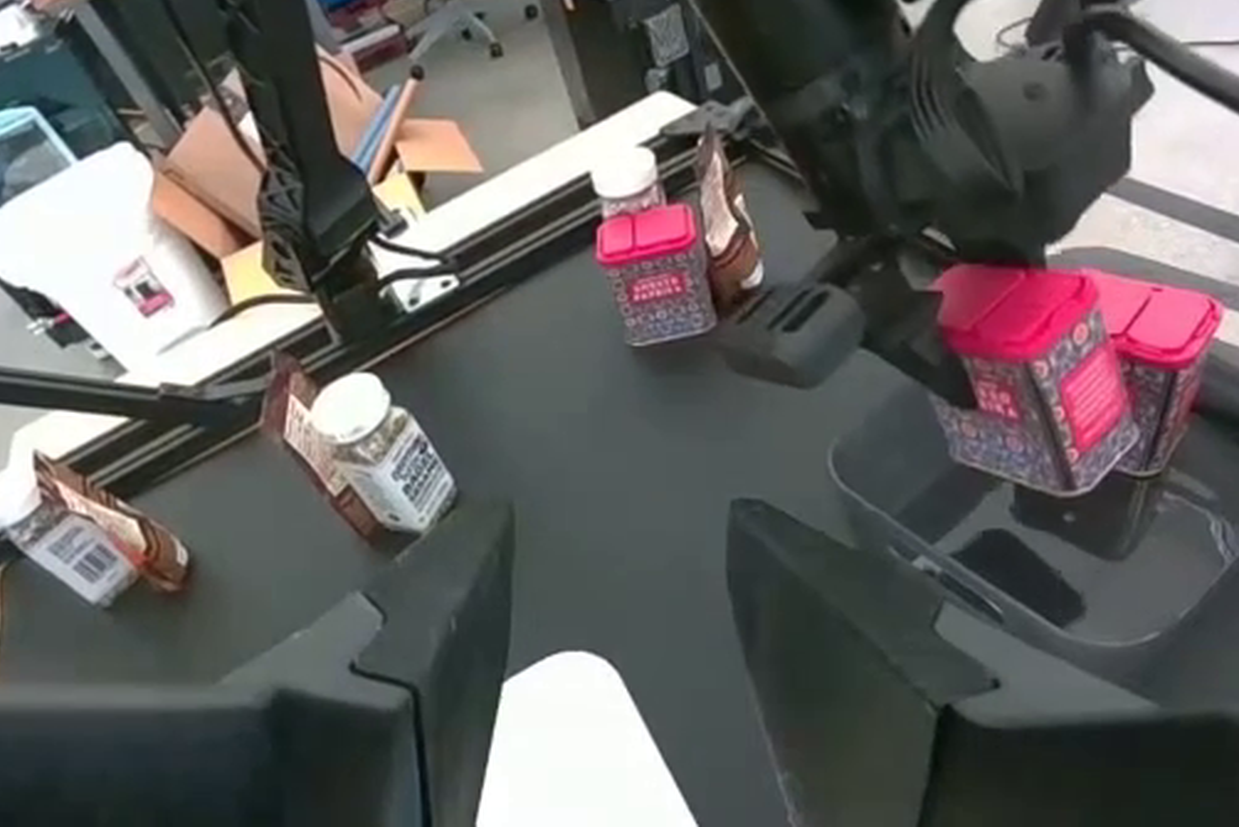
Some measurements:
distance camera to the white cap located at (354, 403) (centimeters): 45.8
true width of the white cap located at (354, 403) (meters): 0.044
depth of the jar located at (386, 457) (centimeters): 46.5
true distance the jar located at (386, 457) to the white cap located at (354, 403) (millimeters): 37
